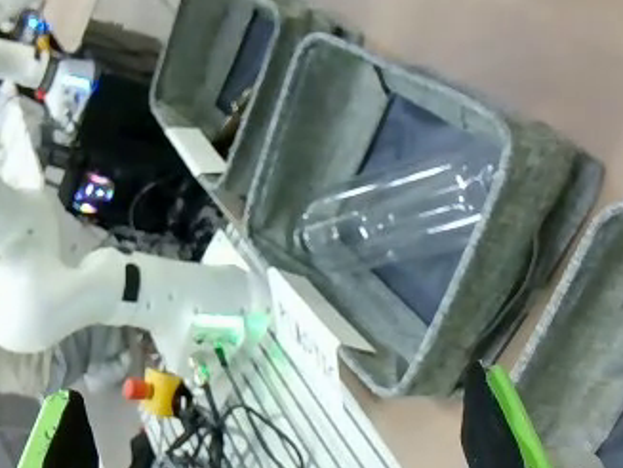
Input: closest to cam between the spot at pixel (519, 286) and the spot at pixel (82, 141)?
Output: The spot at pixel (519, 286)
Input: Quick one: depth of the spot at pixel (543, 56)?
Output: 55.3cm
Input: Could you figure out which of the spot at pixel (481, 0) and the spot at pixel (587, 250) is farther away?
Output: The spot at pixel (481, 0)
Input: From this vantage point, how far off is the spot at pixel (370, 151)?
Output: 69.3cm
